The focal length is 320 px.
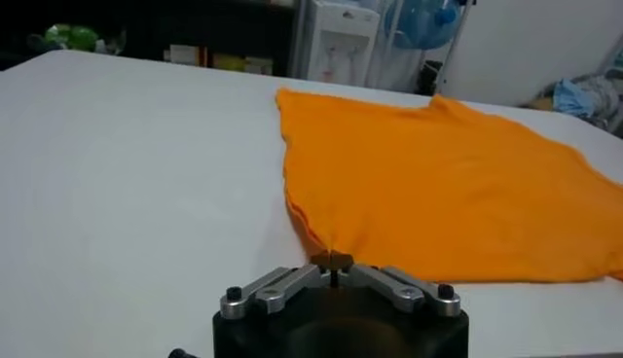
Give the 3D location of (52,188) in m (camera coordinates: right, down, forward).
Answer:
(-0.243, 0.004, 0.297)

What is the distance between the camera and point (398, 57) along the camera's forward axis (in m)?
1.899

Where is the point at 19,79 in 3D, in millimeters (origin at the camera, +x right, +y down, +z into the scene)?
(-431, -155, 471)

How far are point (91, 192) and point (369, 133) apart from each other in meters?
0.372

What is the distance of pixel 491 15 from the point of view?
6.038ft

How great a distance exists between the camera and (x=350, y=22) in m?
1.402

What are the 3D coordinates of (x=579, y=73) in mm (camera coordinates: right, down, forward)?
(1784, -737, 2119)

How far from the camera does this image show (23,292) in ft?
0.698

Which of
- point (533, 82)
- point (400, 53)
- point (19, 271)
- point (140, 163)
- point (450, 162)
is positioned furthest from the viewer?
point (533, 82)

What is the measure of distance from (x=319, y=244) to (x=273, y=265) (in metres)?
0.045

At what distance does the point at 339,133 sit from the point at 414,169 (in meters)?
0.125

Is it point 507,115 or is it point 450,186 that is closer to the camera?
point 450,186

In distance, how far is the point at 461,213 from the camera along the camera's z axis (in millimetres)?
364

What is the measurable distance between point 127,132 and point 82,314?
0.841 ft

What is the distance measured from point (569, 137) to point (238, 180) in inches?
28.11

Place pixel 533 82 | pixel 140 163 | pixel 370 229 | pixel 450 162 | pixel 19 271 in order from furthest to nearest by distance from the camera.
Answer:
pixel 533 82
pixel 450 162
pixel 140 163
pixel 370 229
pixel 19 271

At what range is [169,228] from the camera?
28.0cm

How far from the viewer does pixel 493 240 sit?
33.4 centimetres

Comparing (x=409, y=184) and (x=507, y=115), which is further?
(x=507, y=115)

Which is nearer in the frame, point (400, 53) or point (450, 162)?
point (450, 162)

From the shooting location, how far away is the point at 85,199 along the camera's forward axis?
0.291m

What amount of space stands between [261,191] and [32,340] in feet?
0.687

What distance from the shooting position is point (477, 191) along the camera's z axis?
408 mm
